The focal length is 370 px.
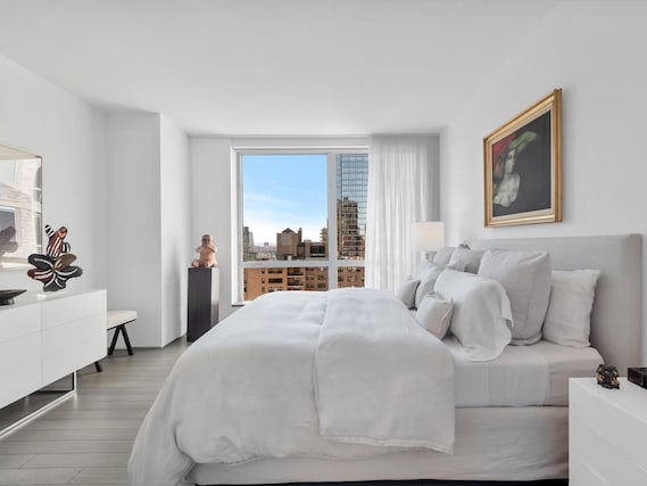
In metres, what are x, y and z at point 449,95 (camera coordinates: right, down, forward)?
(1.20, -1.40, 3.45)

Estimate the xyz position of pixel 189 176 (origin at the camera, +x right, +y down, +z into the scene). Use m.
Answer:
(-1.74, -0.86, 4.85)

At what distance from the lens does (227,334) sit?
188cm

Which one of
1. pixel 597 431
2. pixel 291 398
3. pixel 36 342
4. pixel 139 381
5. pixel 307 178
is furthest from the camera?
pixel 307 178

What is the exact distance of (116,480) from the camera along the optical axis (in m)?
1.78

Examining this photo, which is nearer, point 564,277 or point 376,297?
point 564,277

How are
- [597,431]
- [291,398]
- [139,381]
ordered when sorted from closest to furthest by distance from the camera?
1. [597,431]
2. [291,398]
3. [139,381]

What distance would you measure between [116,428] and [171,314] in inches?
80.6

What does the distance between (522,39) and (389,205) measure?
252 centimetres

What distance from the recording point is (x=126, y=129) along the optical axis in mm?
4011

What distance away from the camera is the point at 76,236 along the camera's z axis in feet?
11.9

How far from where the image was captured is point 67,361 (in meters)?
2.74

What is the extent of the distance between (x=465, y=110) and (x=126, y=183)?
3.65 m

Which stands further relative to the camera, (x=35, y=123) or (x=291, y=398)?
(x=35, y=123)

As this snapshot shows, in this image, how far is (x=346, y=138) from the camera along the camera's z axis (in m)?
4.86

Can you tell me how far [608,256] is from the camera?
5.48ft

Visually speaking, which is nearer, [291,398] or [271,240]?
[291,398]

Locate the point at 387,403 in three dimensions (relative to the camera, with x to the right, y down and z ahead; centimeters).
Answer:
(27, 68, 155)

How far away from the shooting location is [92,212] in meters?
3.89

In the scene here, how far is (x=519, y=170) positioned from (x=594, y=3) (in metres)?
1.05

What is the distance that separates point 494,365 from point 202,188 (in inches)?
165

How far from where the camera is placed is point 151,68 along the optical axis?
2964 mm

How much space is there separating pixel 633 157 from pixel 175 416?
233 cm
